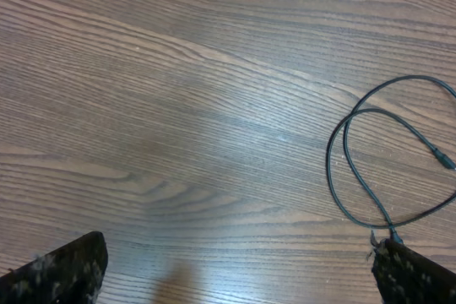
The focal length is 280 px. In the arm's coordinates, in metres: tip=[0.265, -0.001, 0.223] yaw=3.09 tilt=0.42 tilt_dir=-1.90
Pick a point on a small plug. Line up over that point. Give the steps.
Small plug: at (443, 159)
Going straight down, the gripper lands at: (219, 170)
Gap right in the image ~ 0.289 m
Gap up in the image ~ 0.014 m
Image right, in the arm's axes = (cos(yaw), sin(yaw)) = (cos(3.09), sin(3.09)) = (-0.999, 0.052)
Image up, in the arm's axes = (-sin(yaw), cos(yaw)) = (-0.052, -0.999)
Move = gap right * image right + gap up * image up = 0.289 * (-0.999, 0.052) + 0.014 * (-0.052, -0.999) = (-0.289, 0.001) m
New position = tip + move = (0.265, -0.001) + (-0.289, 0.001) = (-0.024, 0.000) m
Distance to move = sqrt((-0.289)**2 + 0.001**2) = 0.289 m
Already lined up (within 0.02 m)? 0.289 >= 0.02, so no
